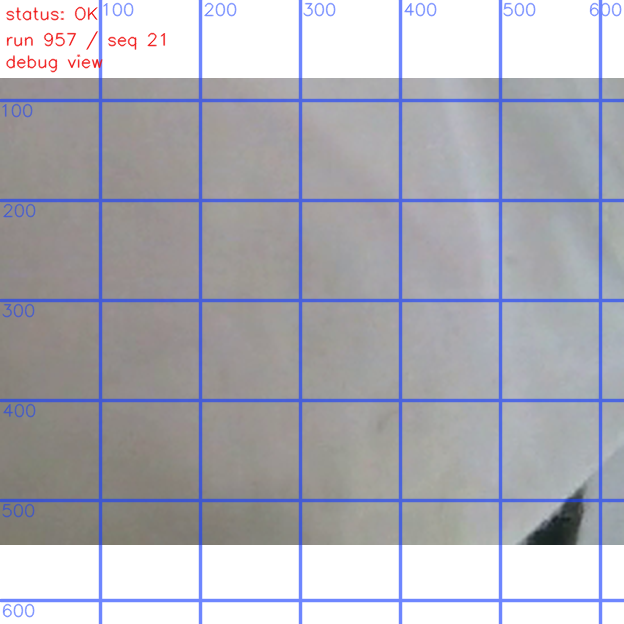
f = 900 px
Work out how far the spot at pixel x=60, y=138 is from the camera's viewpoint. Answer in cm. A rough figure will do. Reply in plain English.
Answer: The distance from the camera to the spot at pixel x=60, y=138 comes out to 10 centimetres.
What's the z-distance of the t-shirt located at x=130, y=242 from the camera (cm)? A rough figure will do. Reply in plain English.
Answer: By my estimate, the t-shirt located at x=130, y=242 is 10 centimetres from the camera.
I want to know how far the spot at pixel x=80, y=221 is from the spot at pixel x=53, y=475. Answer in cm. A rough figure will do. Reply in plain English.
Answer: The straight-line distance between the spot at pixel x=80, y=221 and the spot at pixel x=53, y=475 is 3 centimetres.
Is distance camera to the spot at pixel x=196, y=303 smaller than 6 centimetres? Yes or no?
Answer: no
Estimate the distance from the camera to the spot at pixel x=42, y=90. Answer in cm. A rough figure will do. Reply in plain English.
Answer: Measured from the camera, the spot at pixel x=42, y=90 is 9 centimetres away.
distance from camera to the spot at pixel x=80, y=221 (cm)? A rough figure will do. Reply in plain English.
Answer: The estimated depth of the spot at pixel x=80, y=221 from the camera is 10 centimetres.
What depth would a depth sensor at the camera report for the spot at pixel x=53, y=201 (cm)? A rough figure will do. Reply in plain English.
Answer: The spot at pixel x=53, y=201 sits 9 centimetres from the camera.
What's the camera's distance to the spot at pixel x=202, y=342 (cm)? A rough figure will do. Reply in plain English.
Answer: Relative to the camera, the spot at pixel x=202, y=342 sits at a depth of 10 centimetres.
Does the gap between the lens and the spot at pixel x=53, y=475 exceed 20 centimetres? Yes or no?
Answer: no
